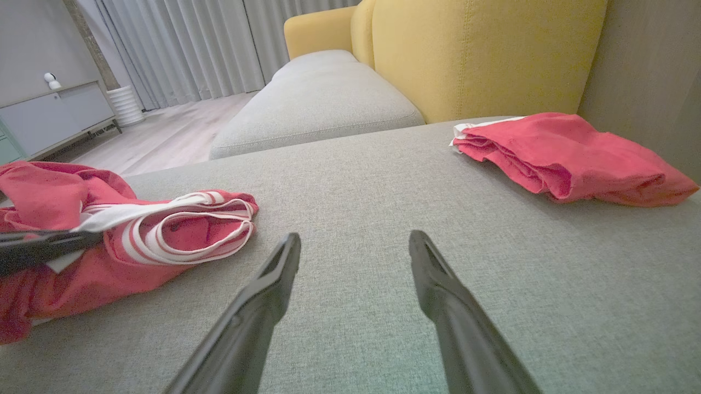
Question: Camera-to-point <153, 31> range?
a. 3.08 m
b. 2.11 m
c. 4.50 m
Answer: a

Question: Camera-to-garment @ <164, 229> range?
a. 0.20 m
b. 0.31 m
Answer: a

Question: Camera-to-yellow sofa @ <481, 55> range?
a. 1.10 m
b. 0.52 m
c. 2.32 m
d. 0.25 m
Answer: b

Question: Camera-to-point <213, 357> range?
a. 0.06 m
b. 0.12 m
Answer: a

Question: Camera-to-point <225, 140> range?
a. 0.99 m
b. 0.66 m
Answer: b

Question: Camera-to-point <292, 115> range?
a. 0.69 m
b. 1.51 m
c. 3.27 m
d. 7.10 m
Answer: a

Question: In this picture, how far from the camera is point <292, 244>?
a. 0.10 m
b. 0.06 m
Answer: a

